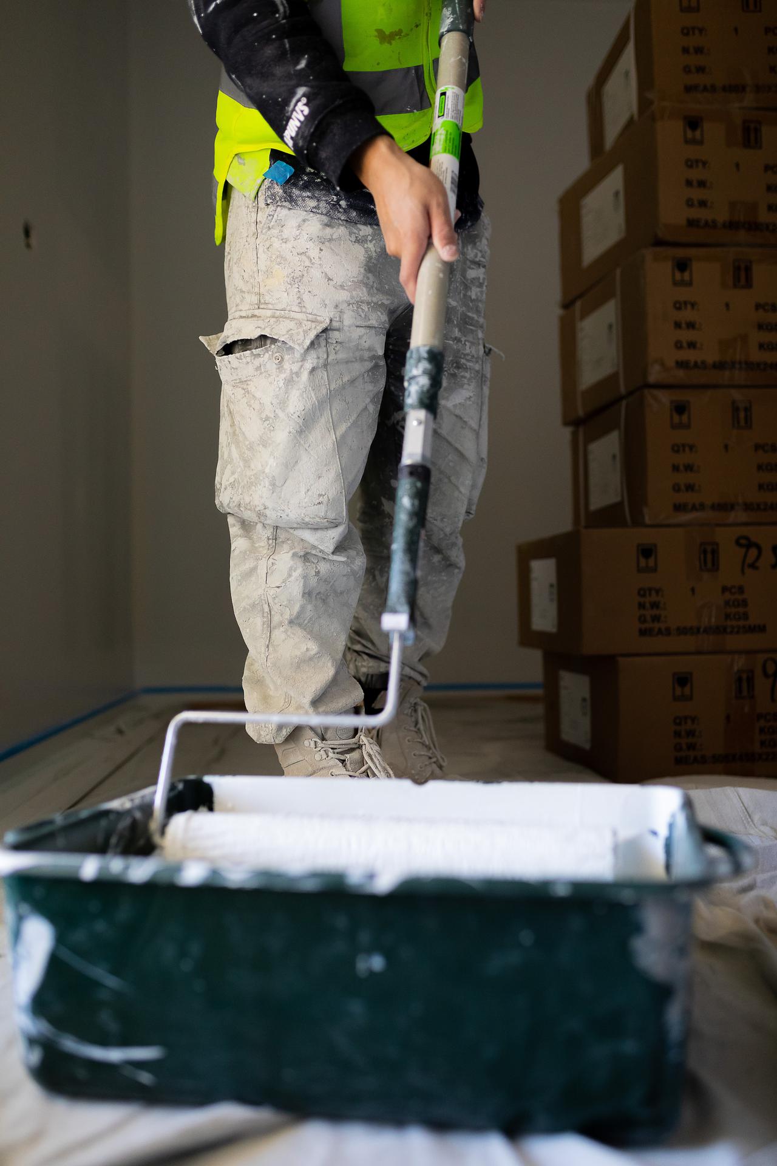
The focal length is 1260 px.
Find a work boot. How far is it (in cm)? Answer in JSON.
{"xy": [331, 755], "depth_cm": 186.1}
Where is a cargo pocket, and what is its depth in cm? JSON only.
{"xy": [276, 423], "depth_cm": 183.6}
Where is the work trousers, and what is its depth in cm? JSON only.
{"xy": [334, 446], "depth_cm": 185.3}
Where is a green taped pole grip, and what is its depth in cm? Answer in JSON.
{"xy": [407, 542], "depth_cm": 136.9}
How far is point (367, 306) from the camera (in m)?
1.87
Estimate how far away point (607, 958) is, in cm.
109.0
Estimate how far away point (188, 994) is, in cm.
112.7
